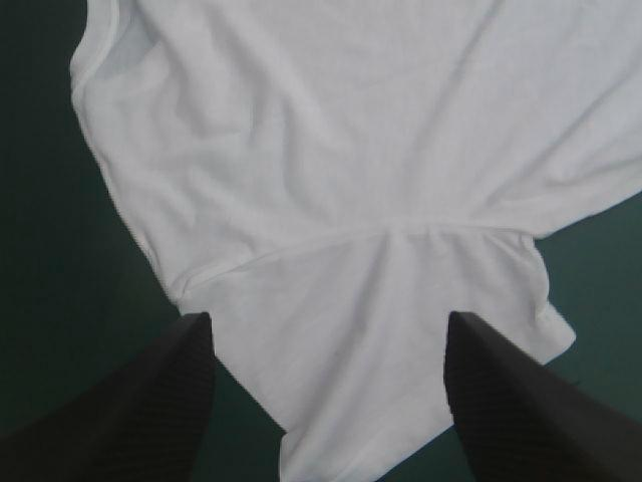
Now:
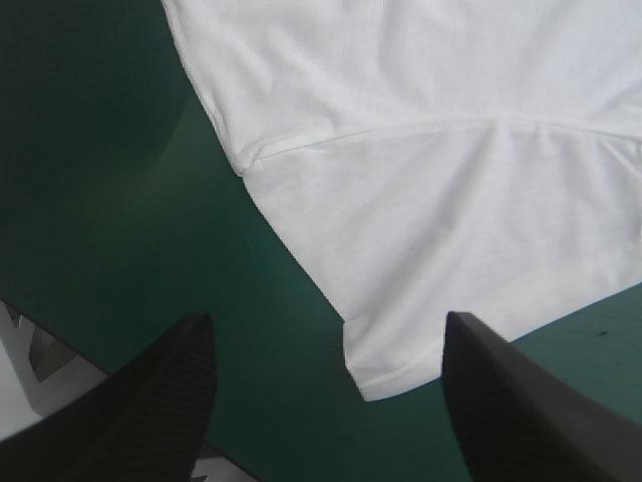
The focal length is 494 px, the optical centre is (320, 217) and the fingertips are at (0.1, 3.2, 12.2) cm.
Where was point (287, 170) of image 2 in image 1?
[216, 295]
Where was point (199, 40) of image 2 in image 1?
[128, 188]
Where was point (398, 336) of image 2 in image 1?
[329, 446]
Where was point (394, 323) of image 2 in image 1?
[323, 434]
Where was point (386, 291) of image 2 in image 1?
[318, 398]
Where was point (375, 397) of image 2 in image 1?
out of view
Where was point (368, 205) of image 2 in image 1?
[292, 317]
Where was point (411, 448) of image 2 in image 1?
out of view
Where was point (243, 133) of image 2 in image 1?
[173, 266]
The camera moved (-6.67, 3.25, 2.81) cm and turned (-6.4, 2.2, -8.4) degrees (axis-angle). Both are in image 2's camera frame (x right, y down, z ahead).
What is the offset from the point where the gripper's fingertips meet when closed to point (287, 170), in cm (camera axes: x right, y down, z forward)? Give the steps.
Match in image 1: (216, 295)
Lens distortion: small
Without the rotation = (216, 295) rotated by (6.4, -2.2, 8.4) degrees = (191, 223)
Shift in x = 191 - 287 = -96 px
Pixels from centre = 191 - 320 = -129 px
Depth = (focal length * move right - pixels from centre * move ahead) / shift = (494 * (-6.67) - (-129) * 2.81) / (-96) = (-3294.98 - (-362.49)) / (-96) = -2932.49 / (-96) = 30.5 cm
Right of the camera = (x - centre x) * depth / focal length = (287 - 320) * 30.5 / 494 = -2.0 cm
Down from the camera = (y - centre y) * depth / focal length = (170 - 217) * 30.5 / 494 = -2.9 cm
Offset = (right, down, depth) - fingertips = (-2.0, -2.9, 30.5) - (0.1, 3.2, 12.2) = (-2.1, -6.1, 18.3) cm
Would the fingertips close on that exact spot? no
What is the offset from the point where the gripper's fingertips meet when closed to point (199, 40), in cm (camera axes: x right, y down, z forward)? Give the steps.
Match in image 1: (128, 188)
Lens distortion: small
Without the rotation = (128, 188) rotated by (6.4, -2.2, 8.4) degrees = (113, 101)
Shift in x = 113 - 199 = -86 px
Pixels from centre = 113 - 320 = -207 px
Depth = (focal length * move right - pixels from centre * move ahead) / shift = (494 * (-6.67) - (-207) * 2.81) / (-86) = (-3294.98 - (-581.67)) / (-86) = -2713.31 / (-86) = 31.6 cm
Right of the camera = (x - centre x) * depth / focal length = (199 - 320) * 31.6 / 494 = -7.7 cm
Down from the camera = (y - centre y) * depth / focal length = (40 - 217) * 31.6 / 494 = -11.3 cm
Offset = (right, down, depth) - fingertips = (-7.7, -11.3, 31.6) - (0.1, 3.2, 12.2) = (-7.8, -14.5, 19.4) cm
Would the fingertips close on that exact spot? no
